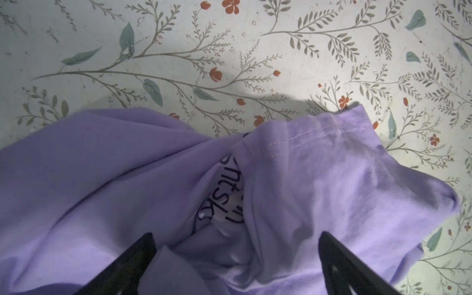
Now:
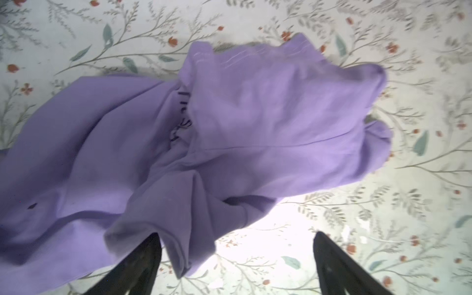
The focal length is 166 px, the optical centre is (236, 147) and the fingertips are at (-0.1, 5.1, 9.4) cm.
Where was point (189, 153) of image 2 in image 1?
[240, 270]
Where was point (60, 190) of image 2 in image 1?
[20, 254]
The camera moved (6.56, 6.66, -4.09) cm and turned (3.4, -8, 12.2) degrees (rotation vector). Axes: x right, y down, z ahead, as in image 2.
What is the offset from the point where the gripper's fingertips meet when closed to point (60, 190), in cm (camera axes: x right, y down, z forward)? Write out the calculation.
Same point in image 1: (20, 254)
Lens distortion: small
Corrected for the turn = (20, 254) rotated by (-3.4, 8, -12.2) degrees = (90, 289)
Parallax in y = 289 - 190 = 99 px
Pixels from centre = 289 - 147 = 142 px
Depth = (focal length * move down - pixels from centre * move ahead) / parallax = (166 * 6.66 - 142 * (-4.09)) / 99 = (1105.56 - (-580.78)) / 99 = 1686.34 / 99 = 17.0 cm
Right of the camera ≈ -18.1 cm
Down from the camera ≈ 4.2 cm
From the fingertips = (right, down, depth) - fingertips = (-18.1, 4.2, 17.0) - (-0.1, 5.1, 9.4) = (-18.0, -0.9, 7.6) cm
Is that point where the fingertips would close? no
